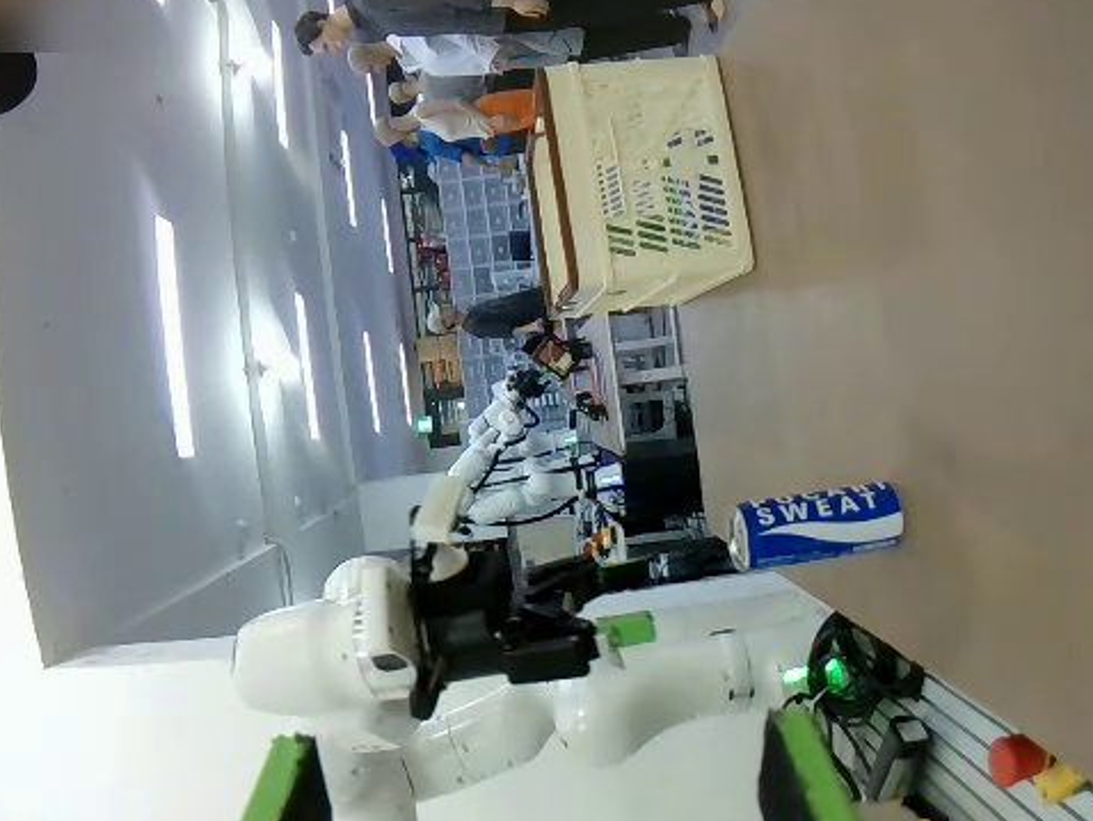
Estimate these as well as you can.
The blue can at (x=792, y=529) width? The width across the blue can at (x=792, y=529) works out to 0.048 meters.
Tell me: the blue can at (x=792, y=529) or the crate at (x=634, y=168), which is nearer the camera? Checking the blue can at (x=792, y=529) against the crate at (x=634, y=168), the one with less depth is the blue can.
